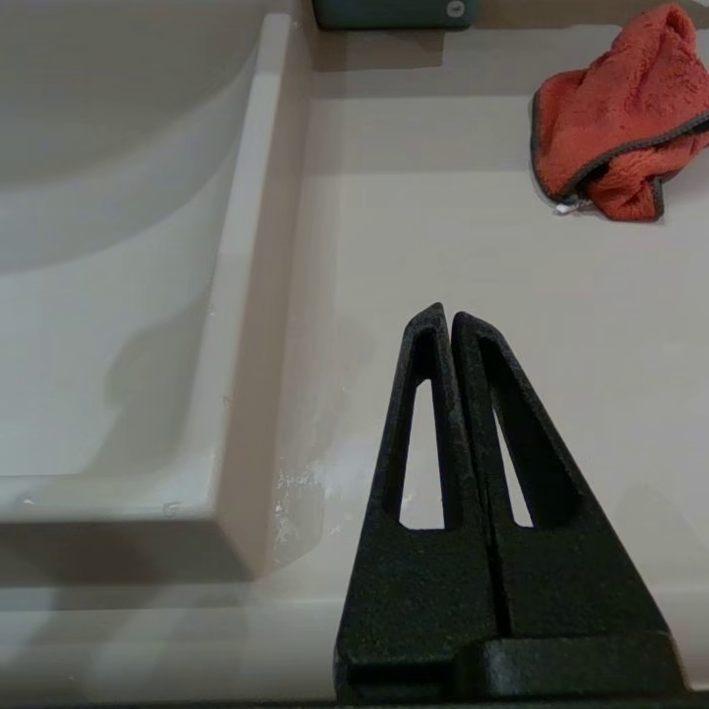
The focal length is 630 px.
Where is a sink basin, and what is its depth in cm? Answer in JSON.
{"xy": [48, 144], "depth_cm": 42.5}
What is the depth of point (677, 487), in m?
0.253
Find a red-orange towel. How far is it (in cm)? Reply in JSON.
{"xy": [635, 111], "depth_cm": 33.6}
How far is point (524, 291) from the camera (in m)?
0.313
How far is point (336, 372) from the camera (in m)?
0.288
